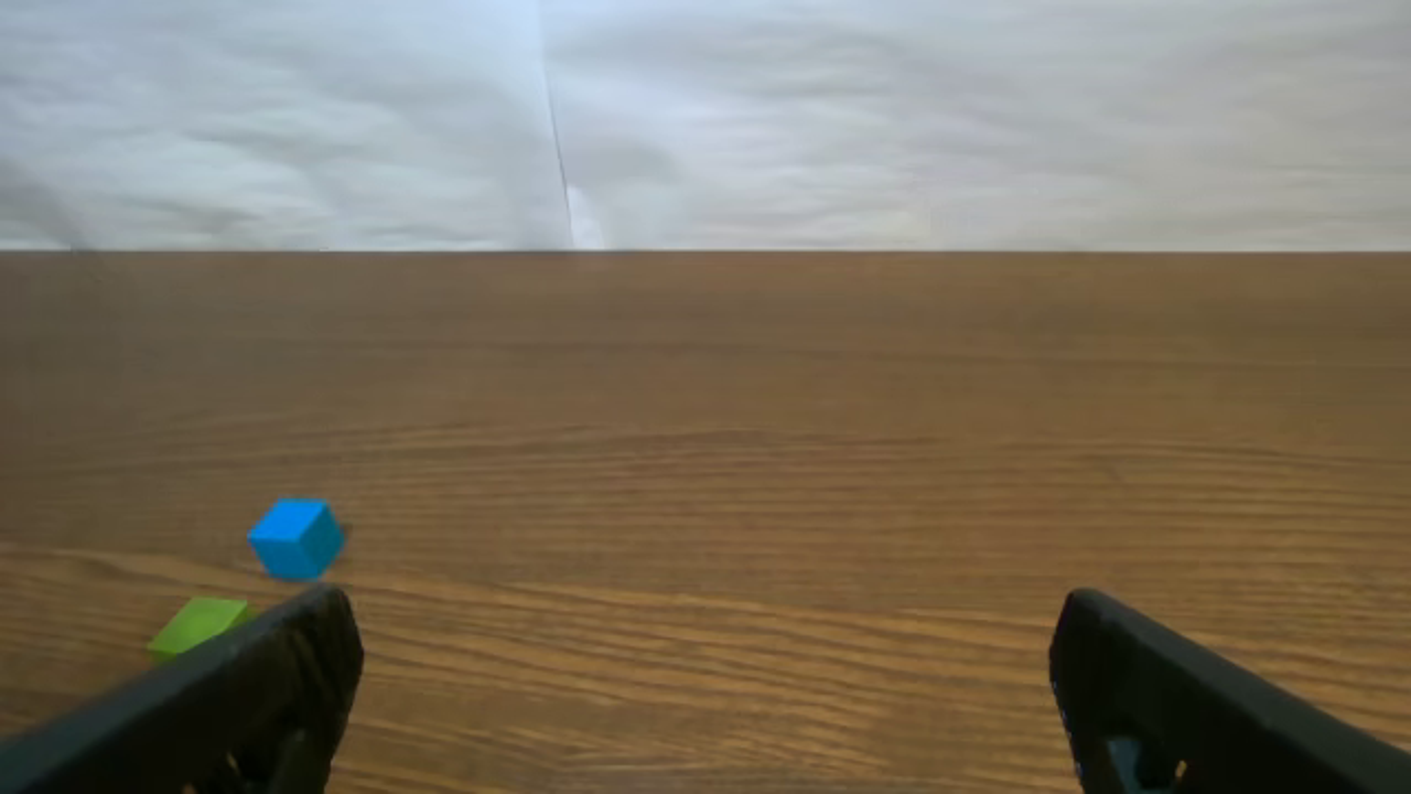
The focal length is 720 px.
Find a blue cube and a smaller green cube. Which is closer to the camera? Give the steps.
Blue cube: pixel (296, 537), depth ≈ 33.1 cm
Smaller green cube: pixel (208, 616), depth ≈ 28.8 cm
Depths: 28.8 < 33.1
Closer to the camera: smaller green cube
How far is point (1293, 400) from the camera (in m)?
0.410
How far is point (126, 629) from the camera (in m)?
0.325
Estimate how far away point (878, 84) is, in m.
0.541
